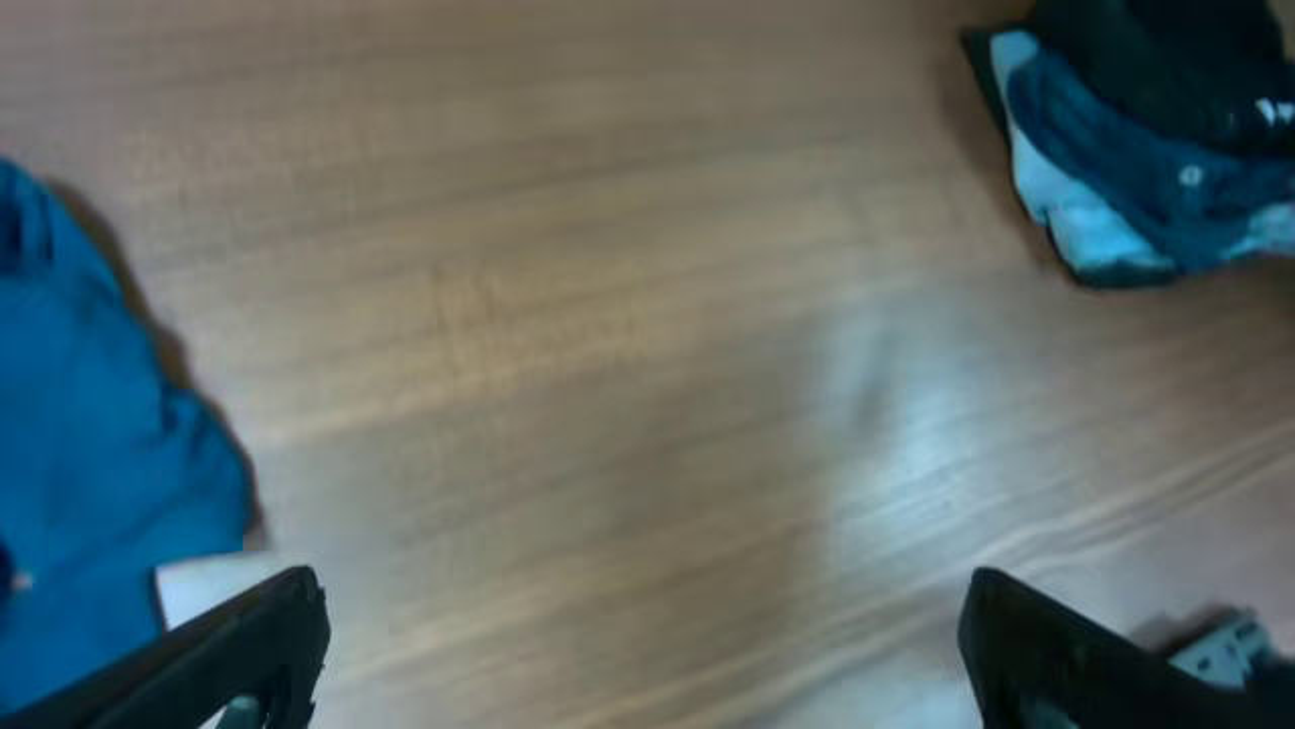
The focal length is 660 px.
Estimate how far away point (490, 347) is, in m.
0.466
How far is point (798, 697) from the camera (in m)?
0.445
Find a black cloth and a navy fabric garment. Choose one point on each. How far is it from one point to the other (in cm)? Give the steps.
Black cloth: at (1180, 59), depth ≈ 57.3 cm
Navy fabric garment: at (1184, 191), depth ≈ 55.8 cm
Offset in the image plane ≈ 12.0 cm
Depth offset = 57.3 − 55.8 = 1.5 cm
Total distance = √(offset in the image plane² + depth offset²) = √(12.0² + 1.5²) = 12.1 cm
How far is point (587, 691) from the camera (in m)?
0.414
